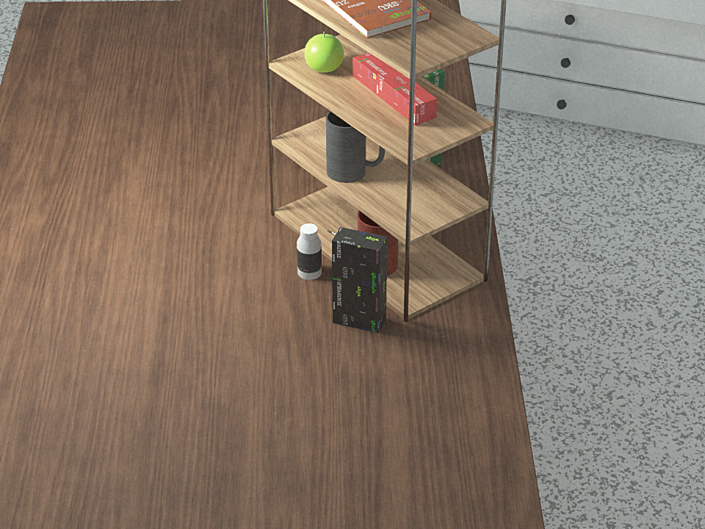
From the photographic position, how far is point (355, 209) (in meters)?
2.91

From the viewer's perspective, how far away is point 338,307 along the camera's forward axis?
2634 millimetres

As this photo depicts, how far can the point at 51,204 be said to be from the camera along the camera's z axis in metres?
2.93

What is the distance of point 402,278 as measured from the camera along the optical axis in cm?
274.1

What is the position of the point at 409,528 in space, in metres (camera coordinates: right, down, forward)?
(0.084, 0.388, 2.288)

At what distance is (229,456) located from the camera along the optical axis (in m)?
2.41

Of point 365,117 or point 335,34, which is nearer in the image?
point 365,117

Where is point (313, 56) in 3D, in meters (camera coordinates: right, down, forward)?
(-0.066, -0.354, 2.644)

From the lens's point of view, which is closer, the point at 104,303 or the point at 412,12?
the point at 412,12

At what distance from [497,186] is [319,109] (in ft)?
3.46

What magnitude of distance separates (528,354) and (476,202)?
1.03 metres

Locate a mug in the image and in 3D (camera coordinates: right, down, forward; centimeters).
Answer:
(346, 150), at (-0.9, -19.4, 265.6)

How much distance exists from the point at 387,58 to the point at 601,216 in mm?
1747

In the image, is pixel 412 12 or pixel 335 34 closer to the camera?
pixel 412 12

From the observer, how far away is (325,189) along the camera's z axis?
2.96 m

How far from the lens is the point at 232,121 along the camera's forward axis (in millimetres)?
3163

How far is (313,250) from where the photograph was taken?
106.93 inches

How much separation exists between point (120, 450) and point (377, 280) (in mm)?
504
